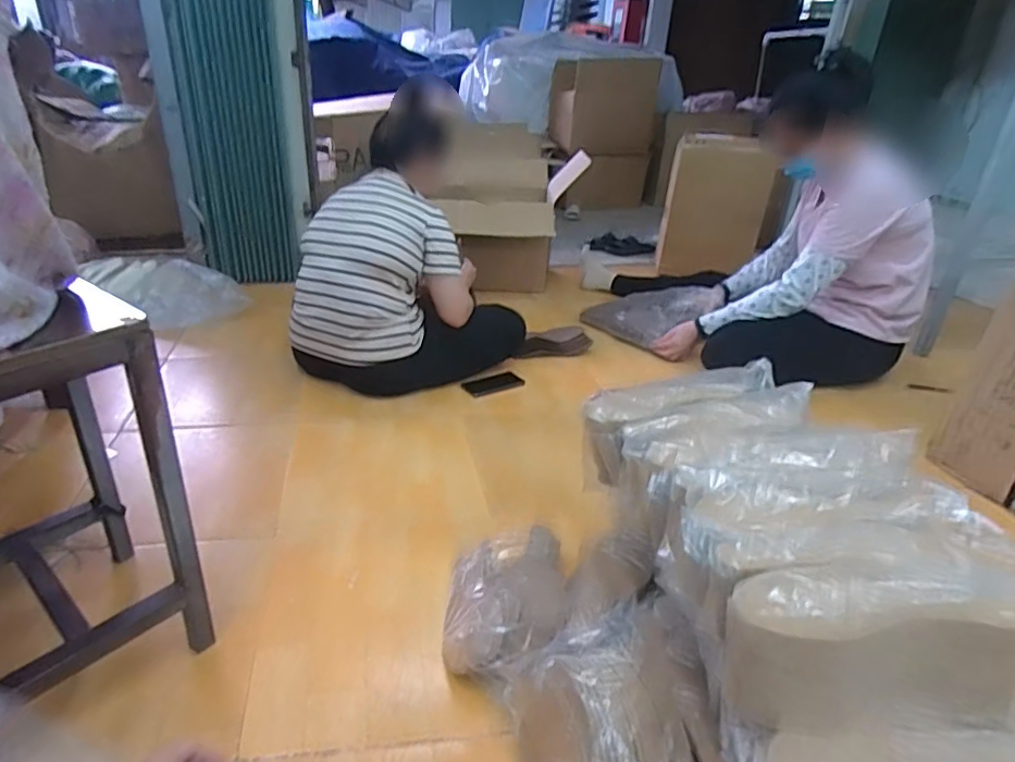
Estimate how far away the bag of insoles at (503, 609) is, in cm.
89.1
